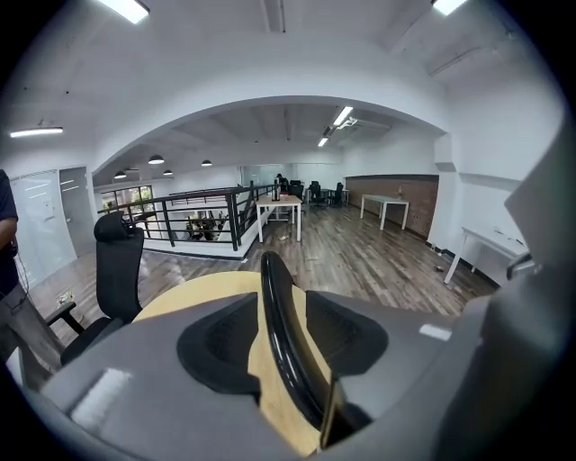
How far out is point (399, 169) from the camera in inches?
111.45

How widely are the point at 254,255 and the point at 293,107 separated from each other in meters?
4.37

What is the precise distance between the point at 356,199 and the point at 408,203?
9.223 feet

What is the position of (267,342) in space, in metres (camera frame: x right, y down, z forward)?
(-0.038, 0.275, 0.263)

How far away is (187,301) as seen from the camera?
1.192ft

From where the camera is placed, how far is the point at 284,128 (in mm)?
4723

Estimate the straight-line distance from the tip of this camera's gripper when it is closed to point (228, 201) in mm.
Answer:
1841

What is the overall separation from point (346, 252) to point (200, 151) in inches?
284.03

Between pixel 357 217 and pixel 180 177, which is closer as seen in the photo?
pixel 357 217

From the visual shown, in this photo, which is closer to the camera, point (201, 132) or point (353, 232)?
point (353, 232)

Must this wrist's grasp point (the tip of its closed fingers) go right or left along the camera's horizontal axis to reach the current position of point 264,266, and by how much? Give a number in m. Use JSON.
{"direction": "left", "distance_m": 0.049}

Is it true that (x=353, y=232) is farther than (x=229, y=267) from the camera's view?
Yes

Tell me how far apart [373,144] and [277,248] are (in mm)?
4768

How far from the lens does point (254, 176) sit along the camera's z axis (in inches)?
233.60

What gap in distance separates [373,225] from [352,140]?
4.21 metres

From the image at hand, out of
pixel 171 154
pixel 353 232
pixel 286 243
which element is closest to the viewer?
pixel 286 243

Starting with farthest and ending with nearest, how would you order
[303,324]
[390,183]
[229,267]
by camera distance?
1. [390,183]
2. [229,267]
3. [303,324]

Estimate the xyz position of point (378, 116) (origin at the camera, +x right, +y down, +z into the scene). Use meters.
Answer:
(2.713, -3.172, 2.769)

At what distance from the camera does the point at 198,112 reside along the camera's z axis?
1.30m

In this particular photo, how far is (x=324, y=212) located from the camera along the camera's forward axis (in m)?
4.89

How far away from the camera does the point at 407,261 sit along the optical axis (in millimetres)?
1615

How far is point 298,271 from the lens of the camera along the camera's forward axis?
163.6cm

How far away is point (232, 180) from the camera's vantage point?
583.4 cm

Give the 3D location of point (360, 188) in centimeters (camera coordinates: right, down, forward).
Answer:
(315.2, -157.7, 504.7)

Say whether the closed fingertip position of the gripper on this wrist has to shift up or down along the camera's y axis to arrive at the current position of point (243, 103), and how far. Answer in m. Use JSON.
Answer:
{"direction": "up", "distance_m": 1.621}

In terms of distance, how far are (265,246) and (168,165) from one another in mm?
6992

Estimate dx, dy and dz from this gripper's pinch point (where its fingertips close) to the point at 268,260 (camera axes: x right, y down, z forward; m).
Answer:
(-0.042, 0.021, 0.180)
